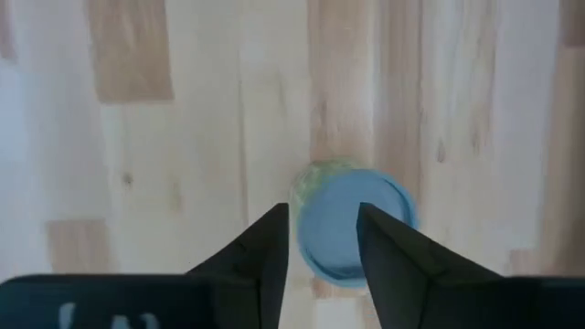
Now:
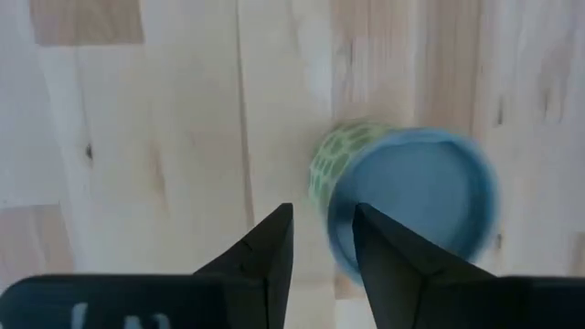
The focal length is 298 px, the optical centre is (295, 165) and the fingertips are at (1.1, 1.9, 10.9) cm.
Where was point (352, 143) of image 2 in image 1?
[321, 176]
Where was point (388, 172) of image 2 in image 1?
[342, 200]
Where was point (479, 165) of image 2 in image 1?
[406, 199]
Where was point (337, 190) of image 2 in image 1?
[309, 212]
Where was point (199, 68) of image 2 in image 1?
[212, 119]
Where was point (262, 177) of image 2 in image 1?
[255, 200]
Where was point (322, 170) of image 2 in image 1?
[299, 195]
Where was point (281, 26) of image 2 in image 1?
[272, 91]
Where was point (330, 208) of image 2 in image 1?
[303, 226]
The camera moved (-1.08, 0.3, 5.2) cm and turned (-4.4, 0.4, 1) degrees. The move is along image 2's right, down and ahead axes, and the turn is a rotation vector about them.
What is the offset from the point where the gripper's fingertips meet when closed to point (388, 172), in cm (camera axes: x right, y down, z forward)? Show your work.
Same point in image 1: (342, 200)
Lens distortion: small
Without the rotation = (342, 200) rotated by (4.4, -0.4, -1) degrees = (340, 176)
Disparity in x = 340 - 388 = -48 px
Pixels from centre = 340 - 295 = 45 px
Depth = (focal length · move right - pixels from centre · move ahead) / disparity = (298 · (-1.08) - 45 · 5.2) / (-48) = (-321.84 - 234) / (-48) = -555.84 / (-48) = 11.6 cm
Right of the camera = (x - centre x) · depth / focal length = (388 - 295) · 11.6 / 298 = 3.6 cm
Down from the camera = (y - centre y) · depth / focal length = (172 - 165) · 11.6 / 298 = 0.3 cm
Offset = (right, down, depth) - fingertips = (3.6, 0.3, 11.6) - (1.1, 1.9, 10.9) = (2.5, -1.6, 0.7) cm
If I closed now, would that point be between the fingertips? maybe
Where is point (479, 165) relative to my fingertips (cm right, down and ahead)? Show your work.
Same point in image 1: (406, 199)
Lens distortion: small
Without the rotation = (406, 199) rotated by (4.4, -0.4, -1) degrees = (403, 174)
Disparity in x = 403 - 479 = -76 px
Pixels from centre = 403 - 295 = 108 px
Depth = (focal length · move right - pixels from centre · move ahead) / disparity = (298 · (-1.08) - 108 · 5.2) / (-76) = (-321.84 - 561.6) / (-76) = -883.44 / (-76) = 11.6 cm
Right of the camera = (x - centre x) · depth / focal length = (479 - 295) · 11.6 / 298 = 7.2 cm
Down from the camera = (y - centre y) · depth / focal length = (165 - 165) · 11.6 / 298 = 0.0 cm
Offset = (right, down, depth) - fingertips = (7.2, 0.0, 11.6) - (1.1, 1.9, 10.9) = (6.1, -1.9, 0.7) cm
If I closed now, would that point be between the fingertips? no
